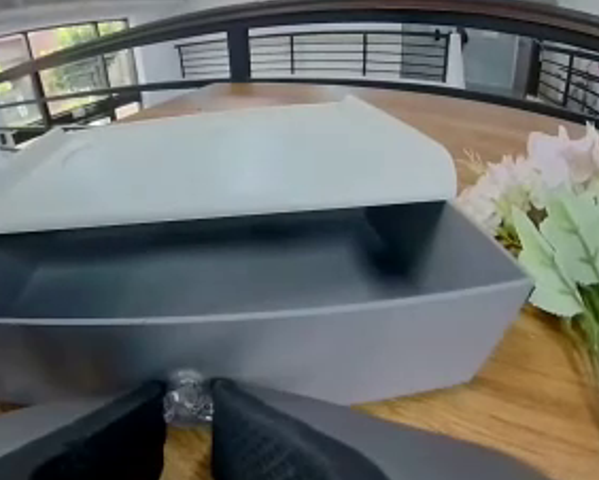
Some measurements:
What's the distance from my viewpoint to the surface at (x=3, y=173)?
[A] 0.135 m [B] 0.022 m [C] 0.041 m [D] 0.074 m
A
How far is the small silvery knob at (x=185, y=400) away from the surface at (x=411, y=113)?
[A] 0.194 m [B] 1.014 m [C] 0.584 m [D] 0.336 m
C
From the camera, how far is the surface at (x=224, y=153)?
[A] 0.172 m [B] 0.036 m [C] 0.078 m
A
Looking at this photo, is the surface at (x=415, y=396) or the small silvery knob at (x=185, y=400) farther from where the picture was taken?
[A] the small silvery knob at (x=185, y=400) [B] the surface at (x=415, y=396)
B
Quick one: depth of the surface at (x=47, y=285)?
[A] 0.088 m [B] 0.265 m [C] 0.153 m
C
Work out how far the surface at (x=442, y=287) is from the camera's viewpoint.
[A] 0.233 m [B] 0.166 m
B
